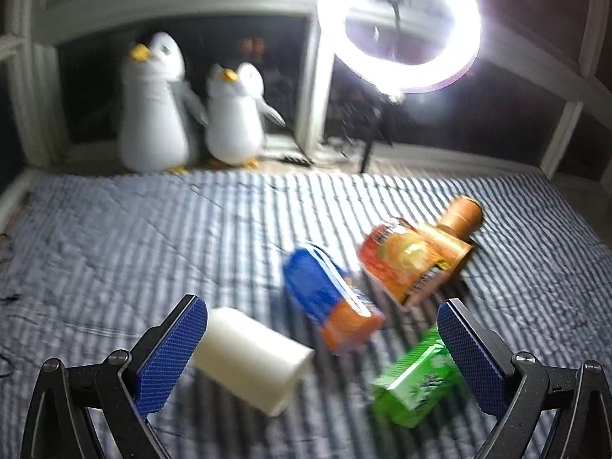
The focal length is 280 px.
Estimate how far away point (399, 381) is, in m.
0.216
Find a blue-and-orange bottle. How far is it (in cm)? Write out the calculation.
Pixel: (329, 300)
Endpoints: (307, 315), (345, 281)
Apparent size = sqrt((345 - 307)^2 + (315 - 281)^2) = 51 px
Actual size: about 5.5 cm
Distance = focal length * actual size / apparent size = 280 * 5.5 / 51 = 30.2 cm
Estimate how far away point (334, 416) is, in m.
0.231
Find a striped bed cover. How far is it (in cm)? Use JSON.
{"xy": [116, 260], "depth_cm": 32.7}
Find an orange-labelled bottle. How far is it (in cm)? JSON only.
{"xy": [406, 264], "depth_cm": 31.1}
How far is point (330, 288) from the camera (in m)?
0.288
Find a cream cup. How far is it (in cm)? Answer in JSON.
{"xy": [253, 365], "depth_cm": 20.3}
